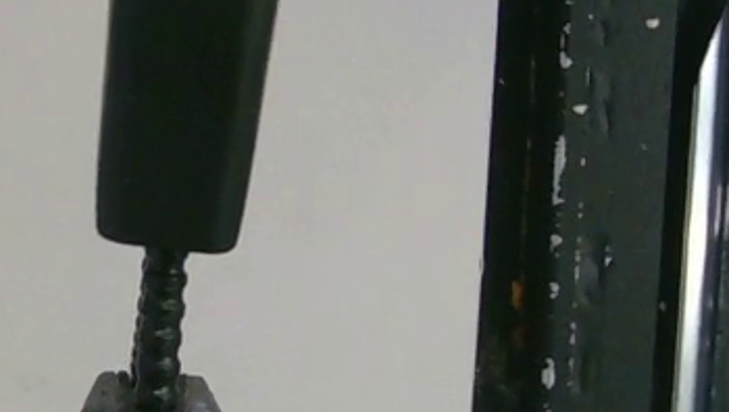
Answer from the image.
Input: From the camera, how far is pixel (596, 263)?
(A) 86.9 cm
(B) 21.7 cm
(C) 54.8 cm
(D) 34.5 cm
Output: (D) 34.5 cm
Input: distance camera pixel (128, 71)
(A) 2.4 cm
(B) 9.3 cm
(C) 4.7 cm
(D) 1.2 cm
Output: (B) 9.3 cm
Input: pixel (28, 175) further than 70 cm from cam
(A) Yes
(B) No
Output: (B) No
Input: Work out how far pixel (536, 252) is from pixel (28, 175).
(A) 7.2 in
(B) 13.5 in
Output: (A) 7.2 in
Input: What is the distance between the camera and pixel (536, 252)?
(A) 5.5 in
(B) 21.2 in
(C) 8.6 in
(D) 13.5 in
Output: (D) 13.5 in
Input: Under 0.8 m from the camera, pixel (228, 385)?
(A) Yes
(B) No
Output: (A) Yes
